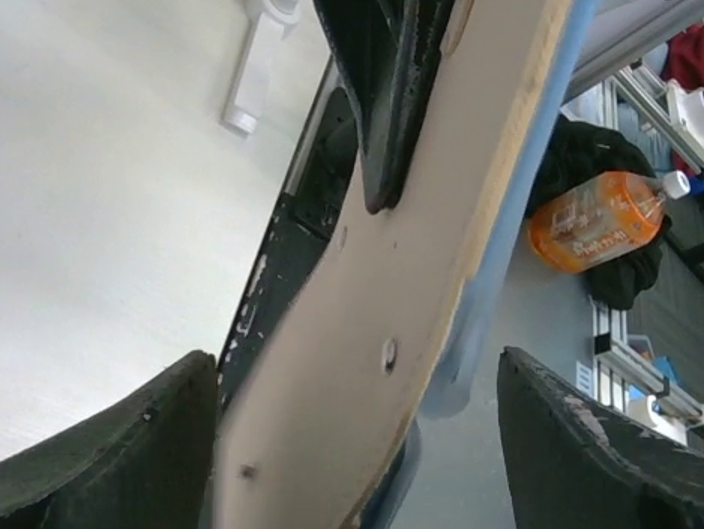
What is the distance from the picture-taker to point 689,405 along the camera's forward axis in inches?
38.35

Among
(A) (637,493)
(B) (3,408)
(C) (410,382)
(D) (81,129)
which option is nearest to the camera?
(A) (637,493)

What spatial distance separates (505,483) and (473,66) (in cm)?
64.2

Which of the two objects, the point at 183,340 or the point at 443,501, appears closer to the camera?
the point at 183,340

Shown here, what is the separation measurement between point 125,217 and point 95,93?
111 mm

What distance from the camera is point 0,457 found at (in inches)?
15.83

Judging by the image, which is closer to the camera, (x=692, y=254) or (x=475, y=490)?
(x=475, y=490)

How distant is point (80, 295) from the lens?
1.548 feet

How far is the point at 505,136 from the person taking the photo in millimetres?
92

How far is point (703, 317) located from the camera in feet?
10.99

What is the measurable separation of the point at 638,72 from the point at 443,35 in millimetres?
1501

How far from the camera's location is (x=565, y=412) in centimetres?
10.2

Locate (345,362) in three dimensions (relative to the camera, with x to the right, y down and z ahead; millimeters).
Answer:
(-1, 19, 128)

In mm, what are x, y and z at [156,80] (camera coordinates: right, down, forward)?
(-175, -165, 588)

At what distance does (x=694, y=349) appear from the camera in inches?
123.02

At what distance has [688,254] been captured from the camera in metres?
3.52

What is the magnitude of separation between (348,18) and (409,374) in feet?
0.34

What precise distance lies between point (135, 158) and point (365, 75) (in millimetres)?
428

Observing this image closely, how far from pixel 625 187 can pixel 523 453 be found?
0.76 metres

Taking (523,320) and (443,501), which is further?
(523,320)

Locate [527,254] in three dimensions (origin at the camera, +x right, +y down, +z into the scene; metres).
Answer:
(0.238, -0.013, 0.875)

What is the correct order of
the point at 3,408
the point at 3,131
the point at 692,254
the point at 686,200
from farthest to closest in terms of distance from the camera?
the point at 686,200 > the point at 692,254 > the point at 3,131 > the point at 3,408

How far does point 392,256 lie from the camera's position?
125mm
